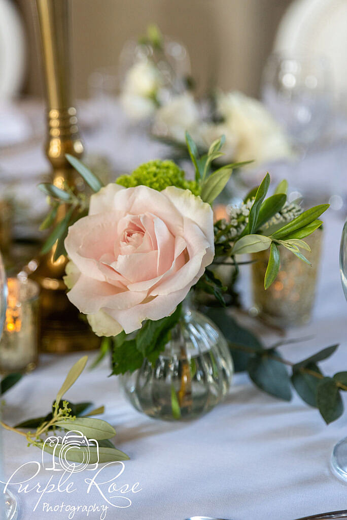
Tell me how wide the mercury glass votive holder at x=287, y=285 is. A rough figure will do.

Close to 0.06 meters.

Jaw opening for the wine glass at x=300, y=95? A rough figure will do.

0.09 meters or so.

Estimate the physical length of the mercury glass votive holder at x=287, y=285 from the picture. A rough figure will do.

That's around 0.09 meters.

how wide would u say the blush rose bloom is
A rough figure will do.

Somewhere near 0.10 meters.

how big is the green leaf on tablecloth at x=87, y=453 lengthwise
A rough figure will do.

I make the green leaf on tablecloth at x=87, y=453 about 0.06 meters.

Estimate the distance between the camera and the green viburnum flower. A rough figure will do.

Roughly 0.56 meters.

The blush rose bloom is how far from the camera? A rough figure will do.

I'd estimate 0.52 meters.

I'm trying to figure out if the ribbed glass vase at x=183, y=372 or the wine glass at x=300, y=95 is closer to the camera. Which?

It's the ribbed glass vase.

